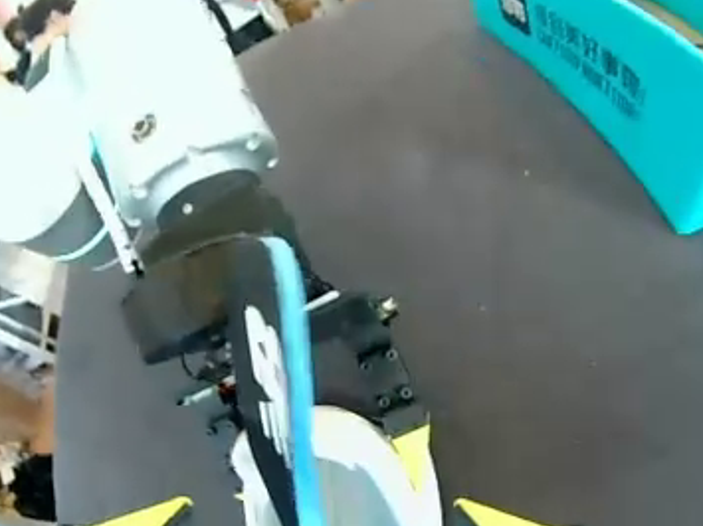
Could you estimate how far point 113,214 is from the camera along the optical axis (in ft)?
0.714

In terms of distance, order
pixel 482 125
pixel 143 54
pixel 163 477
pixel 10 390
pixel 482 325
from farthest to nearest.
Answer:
pixel 10 390, pixel 482 125, pixel 163 477, pixel 482 325, pixel 143 54

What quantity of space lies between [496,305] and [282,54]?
50.6 cm

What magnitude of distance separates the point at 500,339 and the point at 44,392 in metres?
2.145

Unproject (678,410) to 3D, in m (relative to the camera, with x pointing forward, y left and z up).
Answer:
(0.190, -0.208, -0.076)

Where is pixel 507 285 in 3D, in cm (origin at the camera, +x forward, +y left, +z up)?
(27.5, -10.8, -1.2)

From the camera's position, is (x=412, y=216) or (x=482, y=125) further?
(x=482, y=125)

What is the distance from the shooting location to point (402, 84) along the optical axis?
1.420 ft

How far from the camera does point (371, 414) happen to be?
197 millimetres

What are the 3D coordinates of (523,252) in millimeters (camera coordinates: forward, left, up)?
(284, -123, 12)

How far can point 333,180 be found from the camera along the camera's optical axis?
38.5 cm

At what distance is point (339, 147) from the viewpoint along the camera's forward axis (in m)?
0.408

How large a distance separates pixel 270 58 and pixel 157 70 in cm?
45.1

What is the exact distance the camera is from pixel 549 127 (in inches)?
13.20

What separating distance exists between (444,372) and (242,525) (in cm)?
18.0

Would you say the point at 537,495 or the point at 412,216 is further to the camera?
the point at 412,216

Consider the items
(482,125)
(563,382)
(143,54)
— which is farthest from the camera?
(482,125)

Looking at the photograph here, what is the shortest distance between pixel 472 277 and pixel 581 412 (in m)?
0.119

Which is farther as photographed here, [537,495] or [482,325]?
[482,325]

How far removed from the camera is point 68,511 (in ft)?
1.001

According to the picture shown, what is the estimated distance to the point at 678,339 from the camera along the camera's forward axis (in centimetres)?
21.2

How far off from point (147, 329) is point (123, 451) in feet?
0.882

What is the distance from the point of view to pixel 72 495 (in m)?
0.313
